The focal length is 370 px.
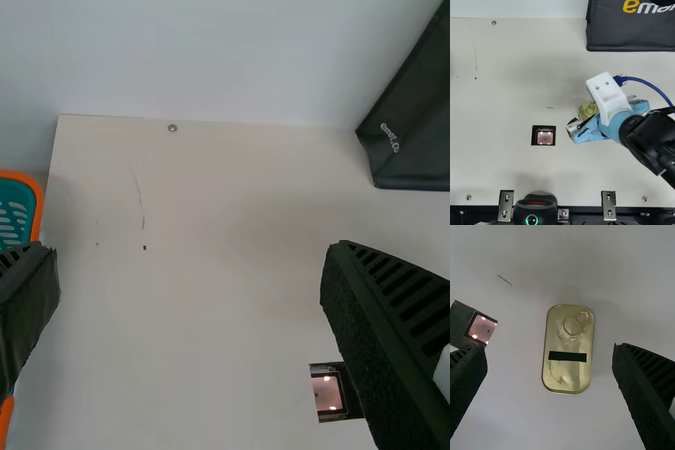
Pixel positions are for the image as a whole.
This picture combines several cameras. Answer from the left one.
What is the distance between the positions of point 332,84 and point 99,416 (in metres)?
0.532

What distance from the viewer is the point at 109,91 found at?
20.27 inches

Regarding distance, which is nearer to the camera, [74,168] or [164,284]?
[164,284]

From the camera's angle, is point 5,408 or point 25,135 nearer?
point 5,408

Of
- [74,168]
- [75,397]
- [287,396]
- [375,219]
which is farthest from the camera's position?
[375,219]

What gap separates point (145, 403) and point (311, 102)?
1.578 feet

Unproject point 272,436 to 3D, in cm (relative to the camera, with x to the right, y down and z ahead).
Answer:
(4.9, 22.0, 38.3)

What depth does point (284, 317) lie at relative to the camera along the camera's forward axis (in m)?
0.449

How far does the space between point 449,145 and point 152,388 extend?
50.6cm

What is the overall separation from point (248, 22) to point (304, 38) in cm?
8.2

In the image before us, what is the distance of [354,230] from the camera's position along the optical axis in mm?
533

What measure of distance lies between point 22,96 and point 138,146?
0.176 m

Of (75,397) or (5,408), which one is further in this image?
(75,397)

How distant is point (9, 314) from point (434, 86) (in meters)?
0.537

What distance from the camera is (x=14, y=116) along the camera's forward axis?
1.743ft

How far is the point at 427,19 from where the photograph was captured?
48.0 cm

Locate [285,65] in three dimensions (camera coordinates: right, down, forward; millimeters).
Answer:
(85, -226, 513)

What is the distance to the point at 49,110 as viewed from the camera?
52.9 centimetres

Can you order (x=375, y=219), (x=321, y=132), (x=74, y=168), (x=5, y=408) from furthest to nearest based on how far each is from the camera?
(x=321, y=132) → (x=375, y=219) → (x=74, y=168) → (x=5, y=408)

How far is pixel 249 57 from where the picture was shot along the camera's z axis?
19.56 inches

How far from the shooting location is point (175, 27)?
44.6 cm

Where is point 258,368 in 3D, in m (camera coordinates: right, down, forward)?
(0.037, 0.161, 0.414)

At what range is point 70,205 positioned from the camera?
0.468 m
